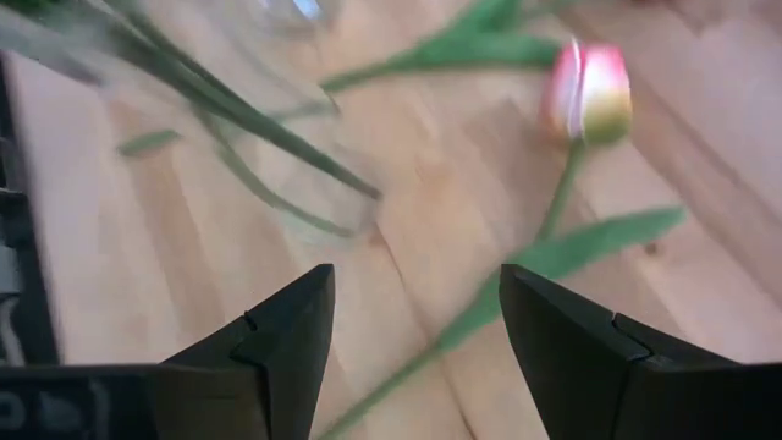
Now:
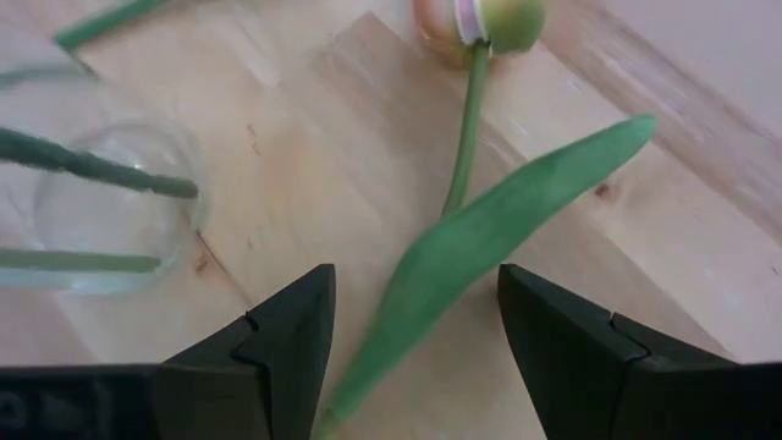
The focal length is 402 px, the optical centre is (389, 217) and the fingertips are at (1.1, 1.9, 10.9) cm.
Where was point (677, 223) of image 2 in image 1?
[703, 282]
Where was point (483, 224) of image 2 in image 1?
[559, 253]
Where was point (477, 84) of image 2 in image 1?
[573, 162]
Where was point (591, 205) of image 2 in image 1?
[640, 258]
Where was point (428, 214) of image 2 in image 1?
[524, 239]
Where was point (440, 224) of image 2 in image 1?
[529, 248]
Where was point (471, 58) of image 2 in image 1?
[572, 144]
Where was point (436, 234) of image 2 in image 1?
[528, 253]
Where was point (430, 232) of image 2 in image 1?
[522, 252]
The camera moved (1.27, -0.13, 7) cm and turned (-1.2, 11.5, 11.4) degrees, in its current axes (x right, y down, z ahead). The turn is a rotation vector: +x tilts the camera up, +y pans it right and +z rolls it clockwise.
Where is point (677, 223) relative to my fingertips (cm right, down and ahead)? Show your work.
Match in image 1: (703, 282)
Lens distortion: small
Without the rotation = (703, 282) rotated by (1.2, -11.5, -11.4) degrees = (594, 218)
Disparity in x = 594 - 677 = -83 px
Pixels from centre = 594 - 389 = 205 px
Depth = (focal length × move right - pixels from centre × move ahead) / disparity = (402 × 1.27 - 205 × 7) / (-83) = (510.54 - 1435) / (-83) = -924.46 / (-83) = 11.1 cm
Right of the camera = (x - centre x) × depth / focal length = (677 - 389) × 11.1 / 402 = 8.0 cm
Down from the camera = (y - centre y) × depth / focal length = (223 - 217) × 11.1 / 402 = 0.2 cm
Offset = (right, down, depth) - fingertips = (8.0, 0.2, 11.1) - (1.1, 1.9, 10.9) = (6.9, -1.7, 0.2) cm
Would the fingertips close on that exact spot? no
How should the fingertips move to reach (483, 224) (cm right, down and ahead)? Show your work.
Match in image 1: (559, 253)
Lens distortion: small, but the shift is too small to rely on once the turn is undone
Depth ≈ 10.3 cm
Right of the camera = (x - centre x) × depth / focal length = (483 - 389) × 10.3 / 402 = 2.4 cm
Down from the camera = (y - centre y) × depth / focal length = (224 - 217) × 10.3 / 402 = 0.2 cm
Offset = (right, down, depth) - fingertips = (2.4, 0.2, 10.3) - (1.1, 1.9, 10.9) = (1.3, -1.7, -0.6) cm
Would the fingertips close on that exact spot? maybe
